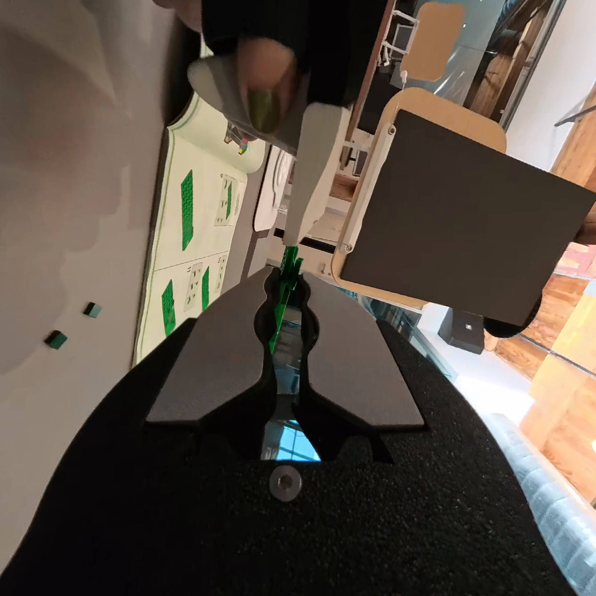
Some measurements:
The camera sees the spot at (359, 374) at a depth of 76 millimeters.
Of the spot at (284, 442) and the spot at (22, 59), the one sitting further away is the spot at (284, 442).
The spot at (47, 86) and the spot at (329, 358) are 151 millimeters apart.
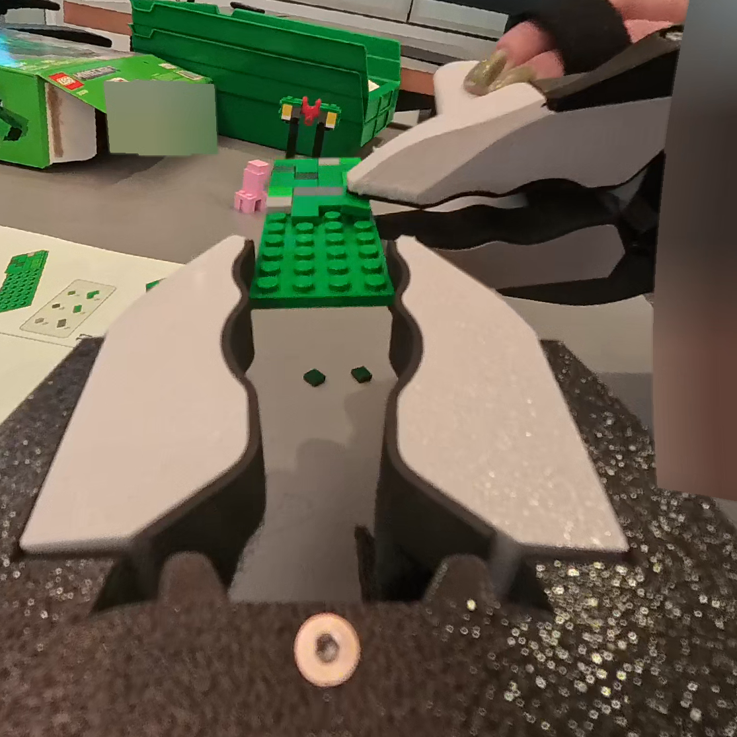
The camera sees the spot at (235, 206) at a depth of 414 millimeters.
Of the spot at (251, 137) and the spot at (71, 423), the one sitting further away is the spot at (251, 137).
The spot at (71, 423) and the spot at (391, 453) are 46 millimeters apart.
